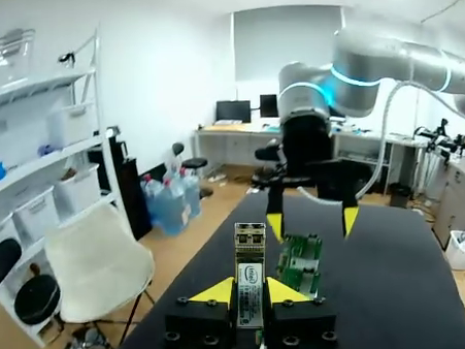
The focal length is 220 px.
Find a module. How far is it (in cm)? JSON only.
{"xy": [297, 270], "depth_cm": 27.2}
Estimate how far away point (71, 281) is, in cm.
75.8
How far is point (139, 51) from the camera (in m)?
1.674
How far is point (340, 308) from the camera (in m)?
0.356
